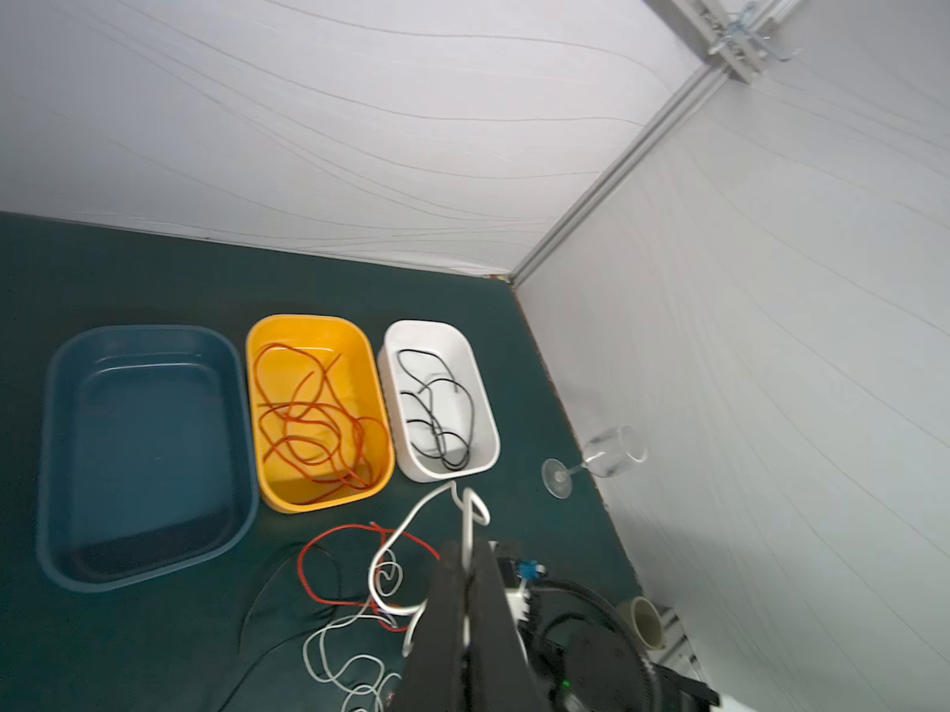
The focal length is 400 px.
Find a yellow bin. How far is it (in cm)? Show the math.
Location: (299, 434)
Endpoints: (301, 315), (332, 505)
Apparent span = √((332 - 301)² + (505 - 315)²) = 193 px
Real span ≈ 24.6 cm
Depth = focal length × real span / apparent span = 400 × 24.6 / 193 = 51.0 cm
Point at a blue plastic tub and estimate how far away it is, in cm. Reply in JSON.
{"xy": [149, 480], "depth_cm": 43.1}
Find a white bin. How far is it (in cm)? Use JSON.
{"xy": [434, 337], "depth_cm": 71.1}
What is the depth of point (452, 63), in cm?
52.8
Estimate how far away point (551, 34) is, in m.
0.537
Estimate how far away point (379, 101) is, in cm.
53.7
